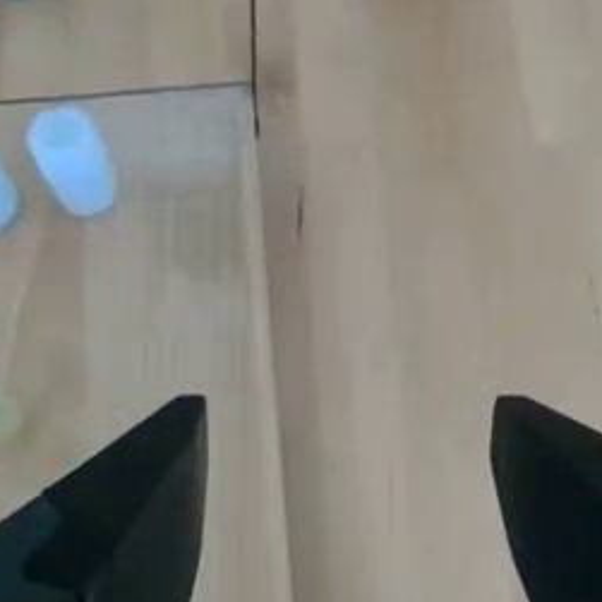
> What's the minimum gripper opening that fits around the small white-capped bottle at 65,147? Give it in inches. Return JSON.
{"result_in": 1.3}
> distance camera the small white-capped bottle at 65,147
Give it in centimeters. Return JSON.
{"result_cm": 35.5}
